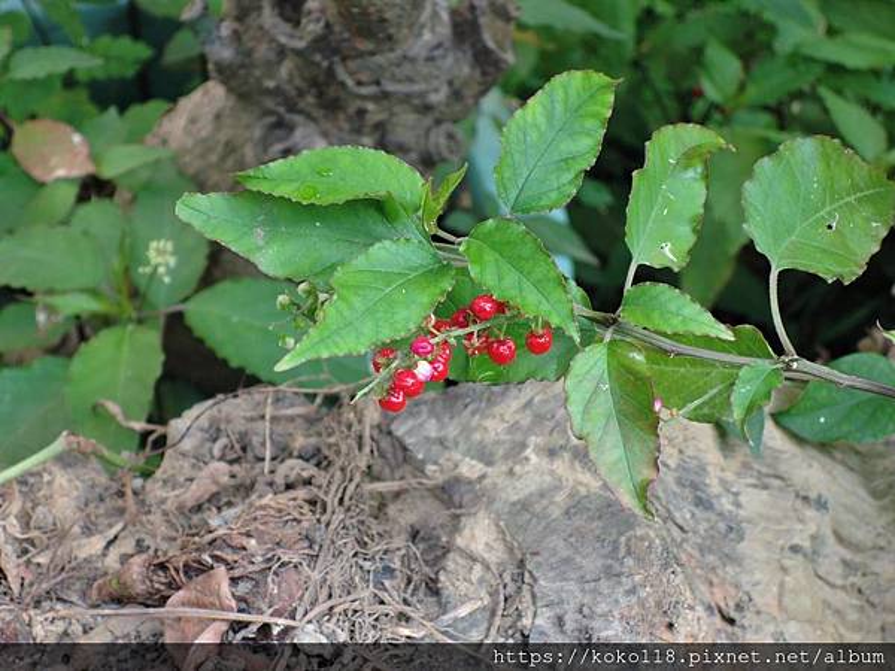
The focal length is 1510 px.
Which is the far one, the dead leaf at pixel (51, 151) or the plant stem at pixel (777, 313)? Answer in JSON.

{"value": "dead leaf"}

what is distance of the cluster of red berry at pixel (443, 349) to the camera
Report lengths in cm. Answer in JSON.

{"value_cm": 44.7}

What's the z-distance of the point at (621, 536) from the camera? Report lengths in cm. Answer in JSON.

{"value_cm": 50.2}

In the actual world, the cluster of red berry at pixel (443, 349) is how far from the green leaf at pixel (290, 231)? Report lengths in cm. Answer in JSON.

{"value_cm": 5.8}

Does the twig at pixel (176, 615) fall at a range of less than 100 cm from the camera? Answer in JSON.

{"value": true}

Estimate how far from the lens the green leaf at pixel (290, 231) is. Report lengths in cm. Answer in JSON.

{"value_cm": 45.2}

